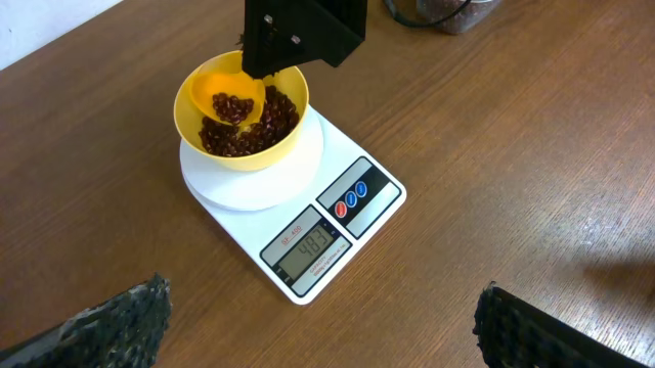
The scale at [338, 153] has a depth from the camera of 33.9 cm.
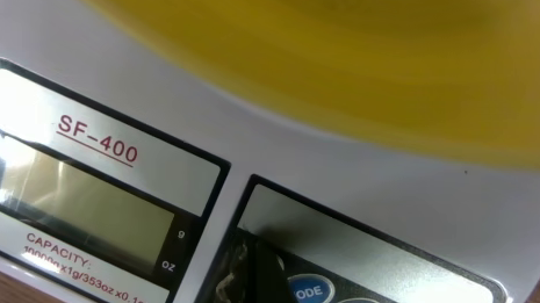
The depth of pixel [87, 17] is 8.9 cm.
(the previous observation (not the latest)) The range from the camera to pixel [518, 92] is 39.4 cm.
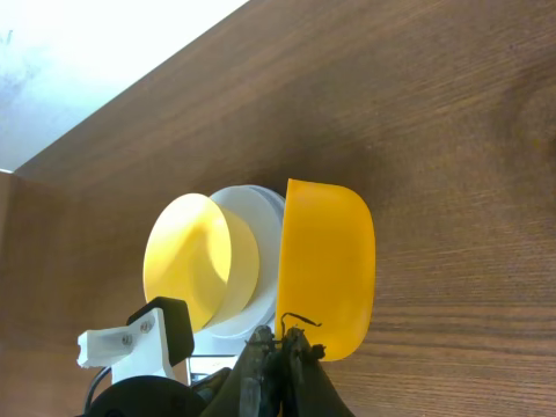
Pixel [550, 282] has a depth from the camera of 22.6 cm.
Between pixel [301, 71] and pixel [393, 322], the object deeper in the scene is pixel [301, 71].
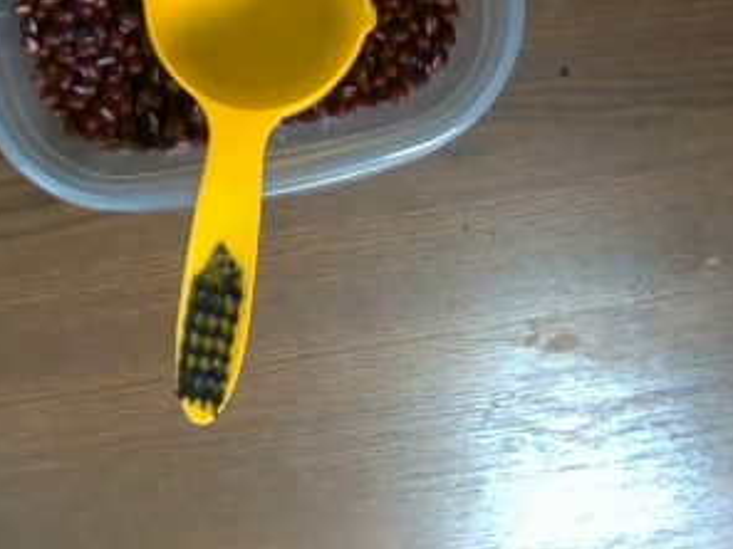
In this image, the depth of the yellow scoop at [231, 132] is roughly 23.1 cm.
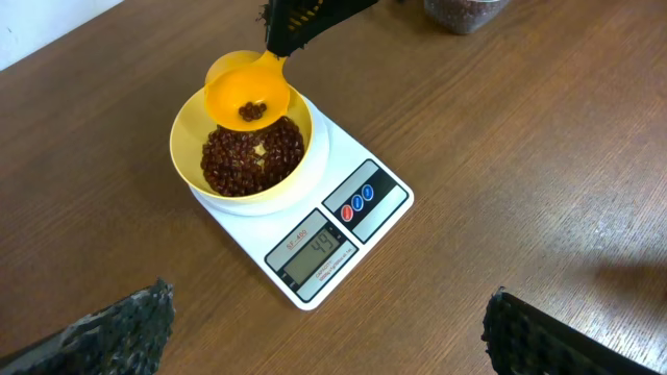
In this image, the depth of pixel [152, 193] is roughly 35.3 cm.
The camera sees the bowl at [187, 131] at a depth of 29.8 cm.
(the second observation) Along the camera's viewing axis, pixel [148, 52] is 8.9 cm out.
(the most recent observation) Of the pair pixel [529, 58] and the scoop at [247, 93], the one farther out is pixel [529, 58].
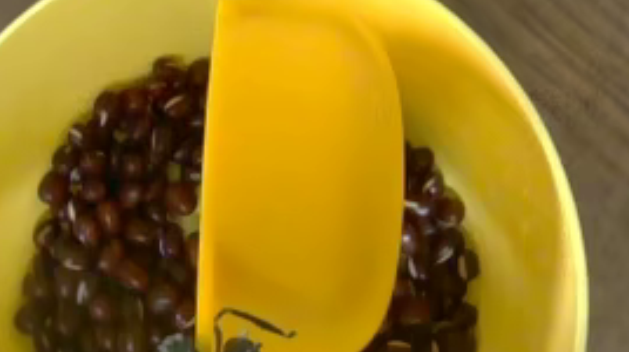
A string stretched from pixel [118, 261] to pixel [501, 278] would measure 7.9 cm.
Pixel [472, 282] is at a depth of 16.5 cm.
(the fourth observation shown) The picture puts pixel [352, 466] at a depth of 35.8 cm.
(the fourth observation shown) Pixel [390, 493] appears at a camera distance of 36.5 cm.
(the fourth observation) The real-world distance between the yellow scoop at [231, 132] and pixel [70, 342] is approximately 14.2 cm.
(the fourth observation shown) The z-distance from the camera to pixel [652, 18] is 31.6 cm.
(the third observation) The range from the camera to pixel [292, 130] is 38.4 cm.
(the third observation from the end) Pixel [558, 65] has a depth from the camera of 31.6 cm.
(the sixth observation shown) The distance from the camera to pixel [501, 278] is 15.8 cm.
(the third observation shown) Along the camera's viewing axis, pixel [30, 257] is 76.2 cm out.
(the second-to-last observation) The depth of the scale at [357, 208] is 32.1 cm.
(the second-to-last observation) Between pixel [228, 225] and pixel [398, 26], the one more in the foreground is pixel [228, 225].
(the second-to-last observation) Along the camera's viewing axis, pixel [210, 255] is 32.5 cm out.
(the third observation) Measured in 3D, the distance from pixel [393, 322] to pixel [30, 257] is 75.9 cm.
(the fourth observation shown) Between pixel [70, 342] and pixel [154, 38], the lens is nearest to pixel [154, 38].
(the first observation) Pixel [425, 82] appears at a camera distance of 40.2 cm.
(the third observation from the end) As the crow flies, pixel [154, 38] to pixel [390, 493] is 22.7 cm.
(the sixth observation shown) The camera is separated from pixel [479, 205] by 16.4 cm.
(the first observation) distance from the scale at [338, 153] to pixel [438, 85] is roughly 16.3 cm
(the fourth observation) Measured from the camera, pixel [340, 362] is 34.1 cm away.
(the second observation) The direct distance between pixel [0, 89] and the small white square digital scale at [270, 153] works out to 7.3 cm.
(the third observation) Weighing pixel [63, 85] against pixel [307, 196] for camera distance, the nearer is pixel [307, 196].
